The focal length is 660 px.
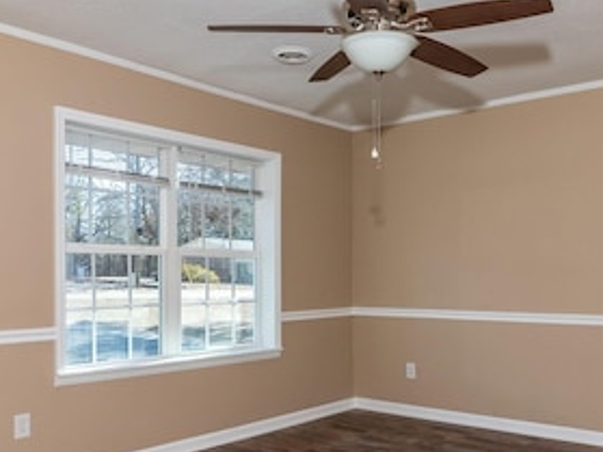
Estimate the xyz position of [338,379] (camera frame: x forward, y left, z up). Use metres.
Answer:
(5.46, -0.32, -1.30)

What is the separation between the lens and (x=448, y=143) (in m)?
5.17

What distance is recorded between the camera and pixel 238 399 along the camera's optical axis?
15.2 ft

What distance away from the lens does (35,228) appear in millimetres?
3652

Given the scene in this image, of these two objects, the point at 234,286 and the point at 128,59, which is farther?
the point at 234,286

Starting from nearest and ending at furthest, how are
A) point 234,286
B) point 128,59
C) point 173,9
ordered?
1. point 173,9
2. point 128,59
3. point 234,286

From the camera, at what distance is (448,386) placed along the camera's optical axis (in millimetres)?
5031

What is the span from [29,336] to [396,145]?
126 inches

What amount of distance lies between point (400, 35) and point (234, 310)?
2.88 m

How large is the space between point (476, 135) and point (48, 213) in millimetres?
3066

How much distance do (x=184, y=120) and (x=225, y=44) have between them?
2.62ft

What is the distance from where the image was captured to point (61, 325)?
3.72m

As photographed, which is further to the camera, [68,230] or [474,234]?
[474,234]

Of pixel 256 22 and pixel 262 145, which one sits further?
pixel 262 145

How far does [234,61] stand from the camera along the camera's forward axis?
4.09 meters

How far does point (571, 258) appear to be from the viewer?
4506 mm

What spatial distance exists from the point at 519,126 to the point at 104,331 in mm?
3182

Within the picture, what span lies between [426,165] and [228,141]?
162 centimetres

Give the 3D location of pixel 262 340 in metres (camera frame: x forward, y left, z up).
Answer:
(5.02, 0.29, -0.88)

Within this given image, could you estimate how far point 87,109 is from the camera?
392 centimetres

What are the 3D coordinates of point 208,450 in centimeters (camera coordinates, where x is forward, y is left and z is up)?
(428, 61, -149)

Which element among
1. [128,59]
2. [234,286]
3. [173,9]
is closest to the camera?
[173,9]

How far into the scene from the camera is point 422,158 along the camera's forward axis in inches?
210
